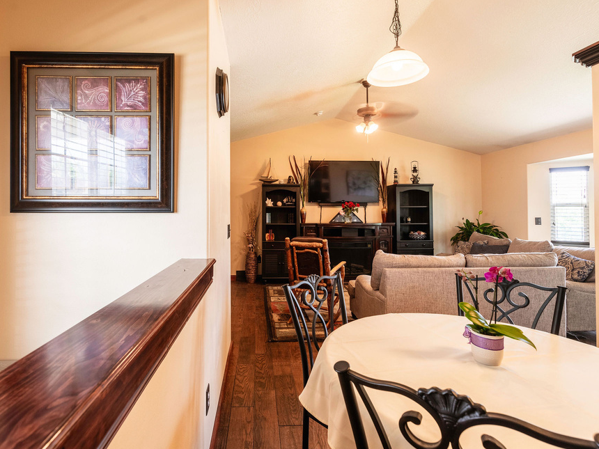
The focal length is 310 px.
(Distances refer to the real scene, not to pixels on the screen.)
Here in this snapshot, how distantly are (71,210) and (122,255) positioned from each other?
31 cm

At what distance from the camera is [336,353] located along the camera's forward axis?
1.15 meters

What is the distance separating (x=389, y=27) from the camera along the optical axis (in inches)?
124

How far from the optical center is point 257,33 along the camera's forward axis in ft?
7.58

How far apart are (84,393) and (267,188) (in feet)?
17.3

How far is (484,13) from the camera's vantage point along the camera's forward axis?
3.08 metres

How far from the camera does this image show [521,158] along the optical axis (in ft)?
19.4

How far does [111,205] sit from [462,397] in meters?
1.48

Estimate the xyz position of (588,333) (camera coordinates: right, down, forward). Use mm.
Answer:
(2940, 1115, 3441)

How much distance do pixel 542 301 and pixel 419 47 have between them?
2.89m

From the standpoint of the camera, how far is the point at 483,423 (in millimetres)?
499

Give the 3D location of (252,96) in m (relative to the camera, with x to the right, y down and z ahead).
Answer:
(-0.57, -1.50, 3.63)

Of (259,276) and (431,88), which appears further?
(259,276)

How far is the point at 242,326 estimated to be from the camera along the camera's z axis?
3.37 meters

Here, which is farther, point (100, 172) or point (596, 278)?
point (596, 278)

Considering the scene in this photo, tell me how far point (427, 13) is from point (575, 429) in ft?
11.7

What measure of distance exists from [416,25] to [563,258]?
2.85 meters

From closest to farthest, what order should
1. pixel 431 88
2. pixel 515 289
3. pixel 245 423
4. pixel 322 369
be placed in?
pixel 322 369 < pixel 245 423 < pixel 515 289 < pixel 431 88

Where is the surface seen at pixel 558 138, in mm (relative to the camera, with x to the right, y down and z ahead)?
(4049, -1346, 5268)

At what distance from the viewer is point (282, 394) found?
2122 millimetres

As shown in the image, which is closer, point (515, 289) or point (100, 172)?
point (100, 172)

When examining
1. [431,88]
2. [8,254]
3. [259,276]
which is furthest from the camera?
[259,276]

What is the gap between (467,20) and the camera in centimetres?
319
